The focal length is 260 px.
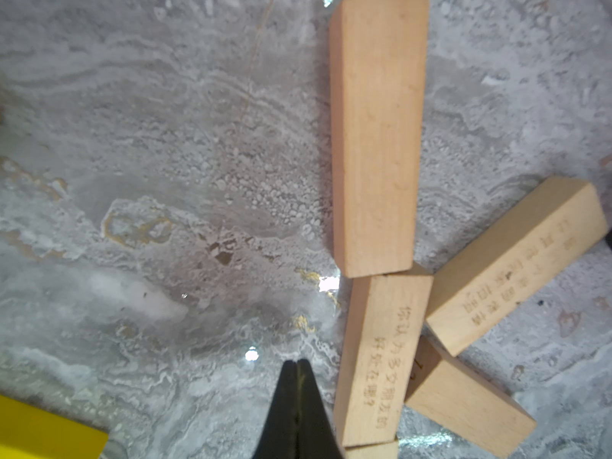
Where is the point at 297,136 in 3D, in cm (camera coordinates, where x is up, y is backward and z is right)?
(2.9, -8.6, -0.3)

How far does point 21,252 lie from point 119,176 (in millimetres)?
40

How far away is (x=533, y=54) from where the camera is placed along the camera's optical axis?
0.305 feet

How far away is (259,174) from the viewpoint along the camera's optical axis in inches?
3.42

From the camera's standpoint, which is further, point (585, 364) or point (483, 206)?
point (585, 364)

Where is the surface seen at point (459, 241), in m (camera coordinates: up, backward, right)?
(-0.005, -0.110, 0.063)

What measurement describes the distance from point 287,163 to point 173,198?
0.04m

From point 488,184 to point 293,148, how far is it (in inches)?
3.11

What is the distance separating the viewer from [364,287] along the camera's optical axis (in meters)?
0.09

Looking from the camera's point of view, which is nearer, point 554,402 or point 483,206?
point 483,206

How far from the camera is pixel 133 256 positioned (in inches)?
3.41

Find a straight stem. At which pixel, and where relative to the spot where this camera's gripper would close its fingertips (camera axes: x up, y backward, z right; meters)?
[376, 138], offset (0.074, 0.020, 0.024)

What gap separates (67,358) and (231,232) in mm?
76

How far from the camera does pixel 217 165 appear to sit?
0.274 feet

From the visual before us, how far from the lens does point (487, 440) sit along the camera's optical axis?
0.423 ft

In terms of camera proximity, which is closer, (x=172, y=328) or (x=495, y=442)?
(x=172, y=328)

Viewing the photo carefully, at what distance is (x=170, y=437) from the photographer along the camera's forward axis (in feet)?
0.36

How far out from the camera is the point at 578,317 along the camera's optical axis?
0.445ft
